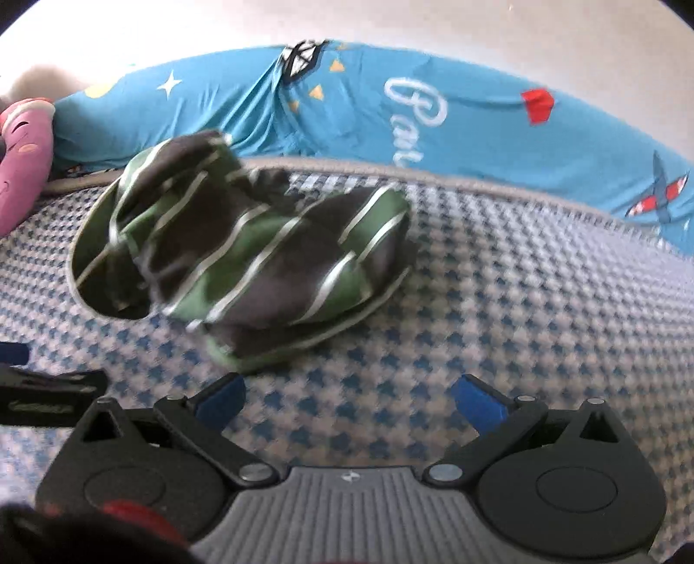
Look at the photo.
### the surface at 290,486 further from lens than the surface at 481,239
no

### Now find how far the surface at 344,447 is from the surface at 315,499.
10.0 centimeters

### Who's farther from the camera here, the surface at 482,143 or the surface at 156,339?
the surface at 482,143

